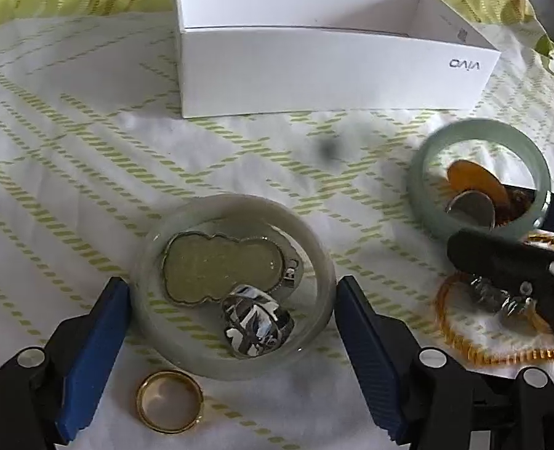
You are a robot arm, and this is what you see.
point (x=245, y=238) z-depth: 136 millimetres
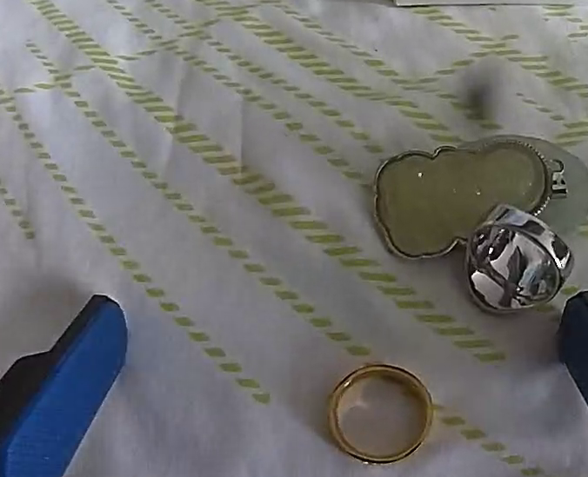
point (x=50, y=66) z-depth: 160 millimetres
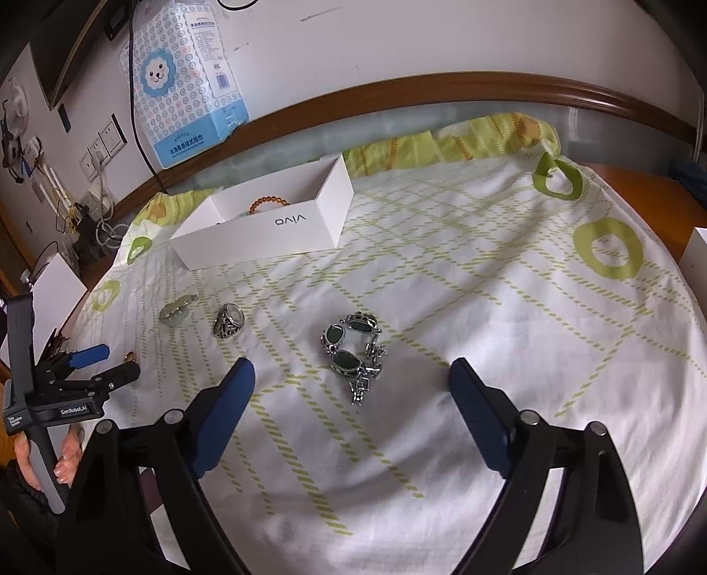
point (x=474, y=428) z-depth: 84 millimetres
